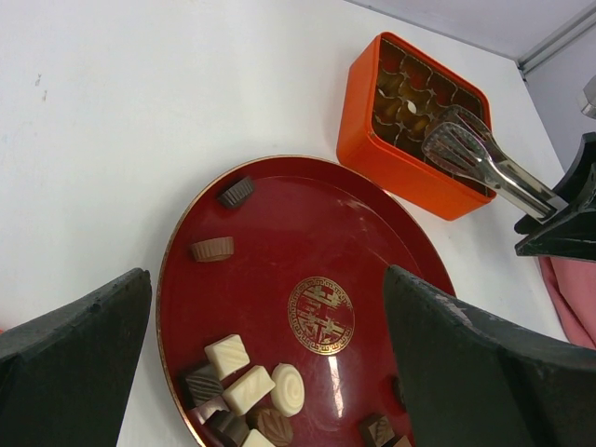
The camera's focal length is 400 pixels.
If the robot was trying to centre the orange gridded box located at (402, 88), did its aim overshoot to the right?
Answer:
no
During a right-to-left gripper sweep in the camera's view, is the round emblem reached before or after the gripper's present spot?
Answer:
before
